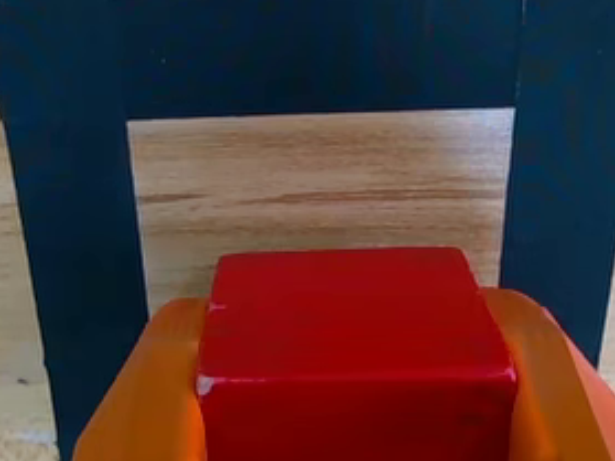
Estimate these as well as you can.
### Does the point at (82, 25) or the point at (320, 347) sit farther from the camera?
The point at (82, 25)

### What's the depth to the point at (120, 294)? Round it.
6 inches

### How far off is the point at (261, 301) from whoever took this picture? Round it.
5 inches

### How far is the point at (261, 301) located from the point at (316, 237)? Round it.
1 inch

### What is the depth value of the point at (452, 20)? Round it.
5 inches

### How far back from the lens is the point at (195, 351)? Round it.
5 inches

